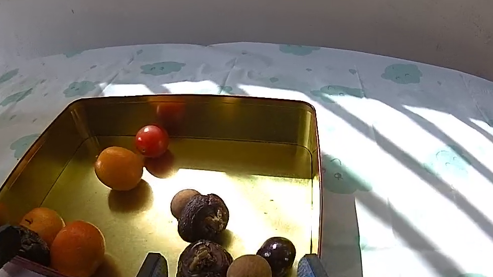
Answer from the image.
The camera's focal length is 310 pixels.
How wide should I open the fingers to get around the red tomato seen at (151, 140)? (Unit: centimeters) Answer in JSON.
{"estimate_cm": 3.0}
